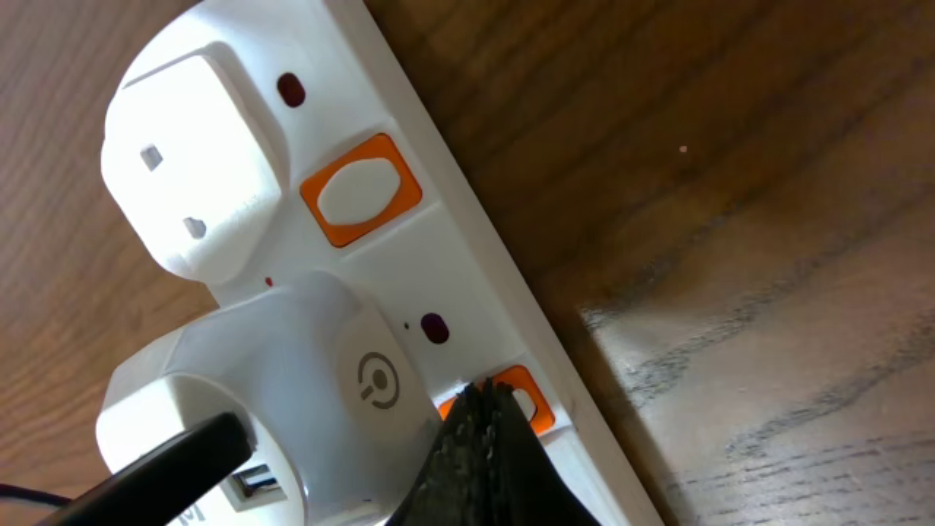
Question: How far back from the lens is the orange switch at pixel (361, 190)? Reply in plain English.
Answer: From the viewpoint of this photo, the orange switch at pixel (361, 190) is 95 mm away.

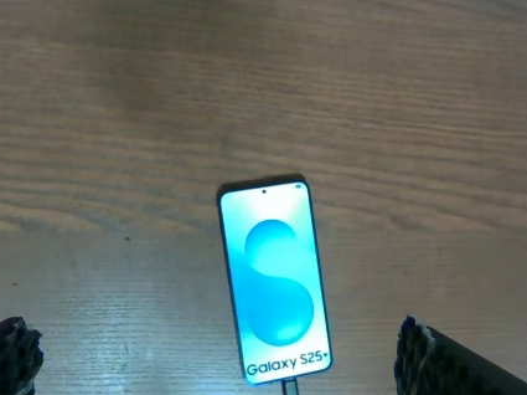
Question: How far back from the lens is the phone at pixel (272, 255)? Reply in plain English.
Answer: From the viewpoint of this photo, the phone at pixel (272, 255) is 319 mm away.

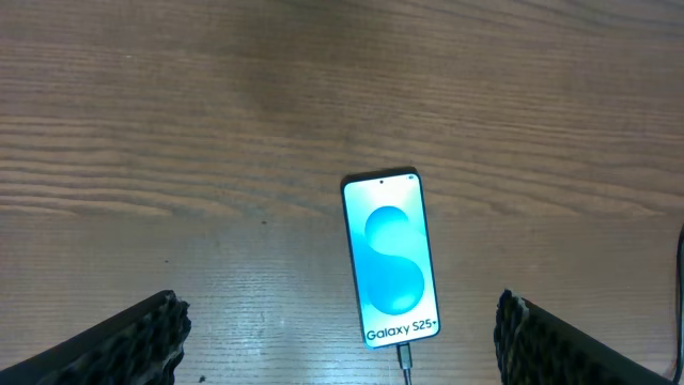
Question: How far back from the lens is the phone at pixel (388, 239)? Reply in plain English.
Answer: From the viewpoint of this photo, the phone at pixel (388, 239) is 319 mm away.

